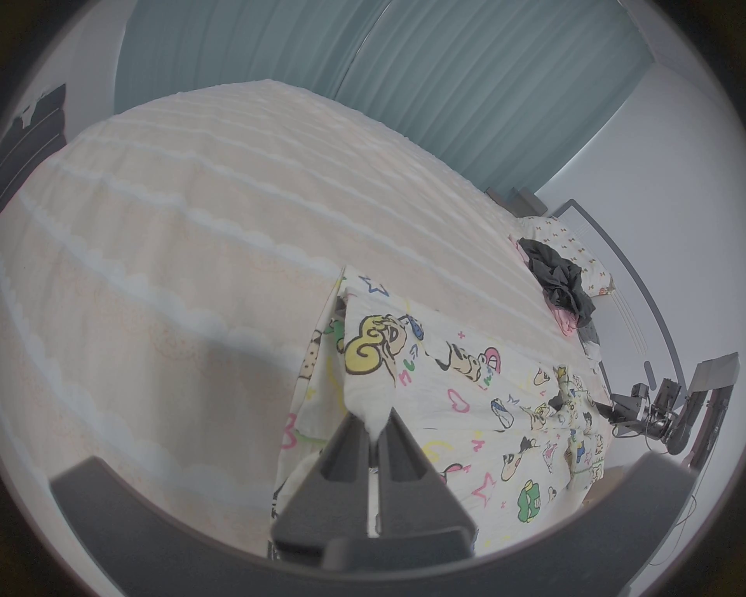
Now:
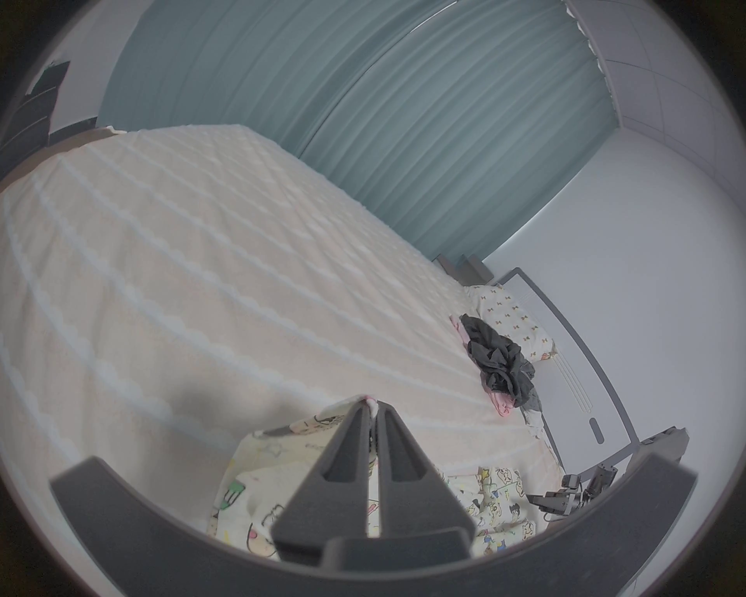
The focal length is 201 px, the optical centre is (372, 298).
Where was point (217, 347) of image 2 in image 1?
[314, 204]
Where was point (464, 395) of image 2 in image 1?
[532, 301]
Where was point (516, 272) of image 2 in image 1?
[571, 204]
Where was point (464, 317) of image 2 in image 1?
[522, 241]
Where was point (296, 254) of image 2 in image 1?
[362, 158]
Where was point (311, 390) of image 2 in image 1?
[402, 247]
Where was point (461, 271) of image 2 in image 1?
[513, 204]
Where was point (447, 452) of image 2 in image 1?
[526, 340]
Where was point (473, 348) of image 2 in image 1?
[535, 265]
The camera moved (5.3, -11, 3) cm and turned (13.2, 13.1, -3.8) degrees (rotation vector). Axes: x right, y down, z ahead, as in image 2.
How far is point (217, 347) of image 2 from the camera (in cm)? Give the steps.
In image 1: (314, 204)
Lens distortion: too large to triangulate
Estimated depth ~ 17.0 cm
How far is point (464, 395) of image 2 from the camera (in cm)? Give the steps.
In image 1: (532, 301)
Lens distortion: too large to triangulate
Estimated depth ~ 44.6 cm
